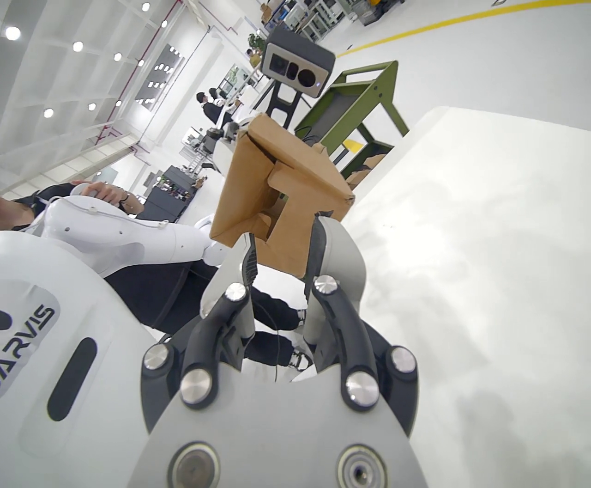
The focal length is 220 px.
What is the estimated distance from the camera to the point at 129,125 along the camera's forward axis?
561.8 centimetres

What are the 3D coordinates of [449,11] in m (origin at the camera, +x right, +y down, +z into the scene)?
(1.731, -2.299, 1.978)

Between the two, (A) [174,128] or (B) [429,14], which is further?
(A) [174,128]

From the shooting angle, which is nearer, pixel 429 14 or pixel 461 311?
pixel 461 311

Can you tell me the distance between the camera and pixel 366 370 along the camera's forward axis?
0.063 metres

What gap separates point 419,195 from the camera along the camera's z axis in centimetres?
52.5

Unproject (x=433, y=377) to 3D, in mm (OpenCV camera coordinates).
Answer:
(248, 232, 341)

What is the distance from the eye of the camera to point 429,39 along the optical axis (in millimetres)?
2025

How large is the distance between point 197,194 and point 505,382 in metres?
5.389

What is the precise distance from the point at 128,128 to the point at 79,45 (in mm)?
2426

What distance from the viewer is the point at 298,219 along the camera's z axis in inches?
6.49

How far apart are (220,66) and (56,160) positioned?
4.182 meters

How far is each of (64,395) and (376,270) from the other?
0.539 m

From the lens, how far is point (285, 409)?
2.20 inches

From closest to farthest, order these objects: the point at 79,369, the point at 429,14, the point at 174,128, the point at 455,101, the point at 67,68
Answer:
the point at 79,369 → the point at 455,101 → the point at 429,14 → the point at 67,68 → the point at 174,128

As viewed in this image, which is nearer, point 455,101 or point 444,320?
point 444,320

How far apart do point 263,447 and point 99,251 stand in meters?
0.409

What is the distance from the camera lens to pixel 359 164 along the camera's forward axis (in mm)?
1054

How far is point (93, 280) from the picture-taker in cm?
24.7

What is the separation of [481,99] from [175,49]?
21.285 feet

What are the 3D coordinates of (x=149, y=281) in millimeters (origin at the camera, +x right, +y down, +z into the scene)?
(-457, 158, 760)

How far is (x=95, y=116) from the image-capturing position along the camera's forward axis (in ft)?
15.868

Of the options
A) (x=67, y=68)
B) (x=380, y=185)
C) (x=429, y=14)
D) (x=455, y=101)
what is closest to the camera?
(x=380, y=185)
